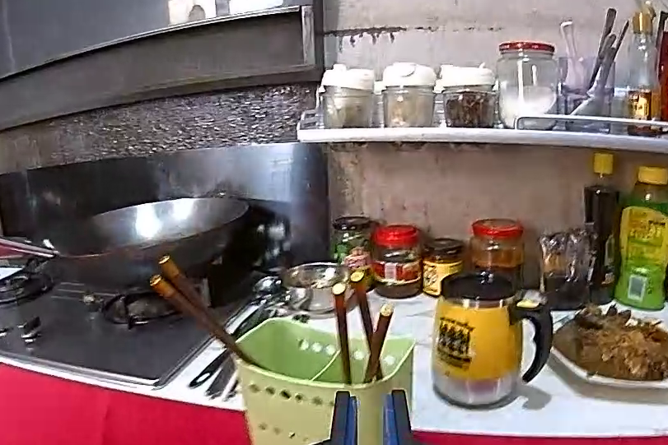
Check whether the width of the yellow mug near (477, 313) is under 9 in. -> yes
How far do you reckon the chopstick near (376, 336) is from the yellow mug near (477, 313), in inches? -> about 8.6 in
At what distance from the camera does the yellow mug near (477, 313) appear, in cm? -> about 50.9 cm
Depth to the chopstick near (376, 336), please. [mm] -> about 320 mm
